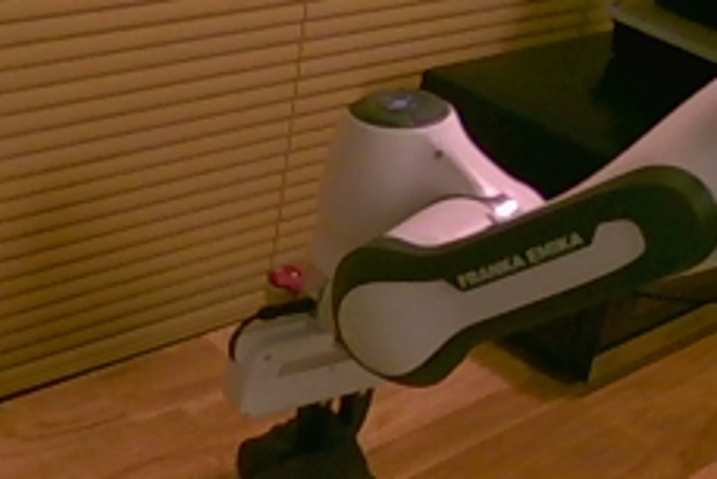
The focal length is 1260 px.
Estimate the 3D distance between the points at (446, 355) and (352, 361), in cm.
21.0
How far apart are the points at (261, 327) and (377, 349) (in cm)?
15.8
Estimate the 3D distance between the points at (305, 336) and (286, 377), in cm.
3.8
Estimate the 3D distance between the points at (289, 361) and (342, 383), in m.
0.061
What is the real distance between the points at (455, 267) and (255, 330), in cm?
22.2
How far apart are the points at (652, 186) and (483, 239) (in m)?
0.103
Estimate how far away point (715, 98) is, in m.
0.662
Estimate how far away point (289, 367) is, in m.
0.951
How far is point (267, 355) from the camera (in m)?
0.928
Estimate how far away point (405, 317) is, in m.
0.764
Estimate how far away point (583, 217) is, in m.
0.680
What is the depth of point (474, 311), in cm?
74.2
